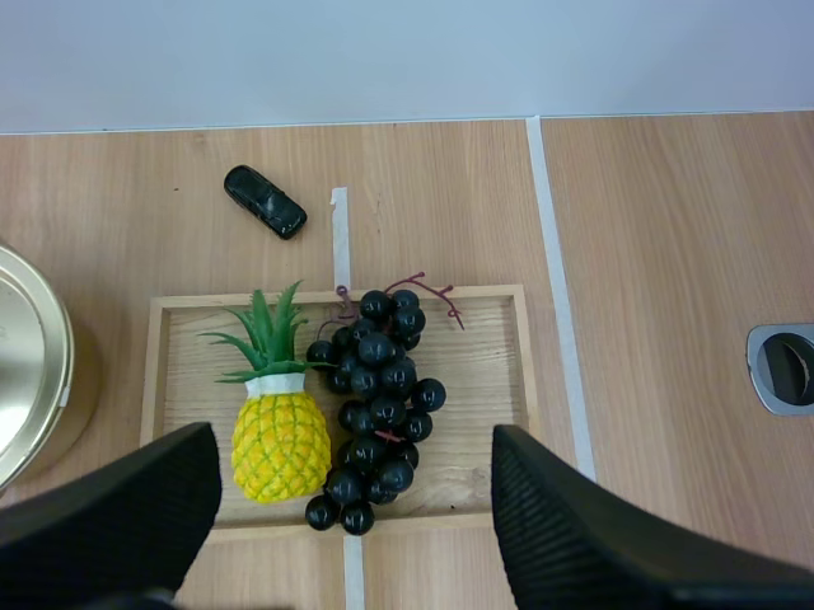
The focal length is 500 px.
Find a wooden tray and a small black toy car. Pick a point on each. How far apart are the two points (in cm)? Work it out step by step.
Wooden tray: pixel (490, 383), depth ≈ 35.0 cm
Small black toy car: pixel (265, 202), depth ≈ 36.4 cm
Gap in the image plane ≈ 21.0 cm
Depth gap = 36.4 − 35.0 = 1.4 cm
Total distance = √(gap in the image plane² + depth gap²) = √(21.0² + 1.4²) = 21.0 cm
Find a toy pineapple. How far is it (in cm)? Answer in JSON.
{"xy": [281, 433], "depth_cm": 28.1}
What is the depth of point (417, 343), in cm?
35.4
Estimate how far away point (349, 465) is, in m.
0.299
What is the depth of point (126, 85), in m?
0.350
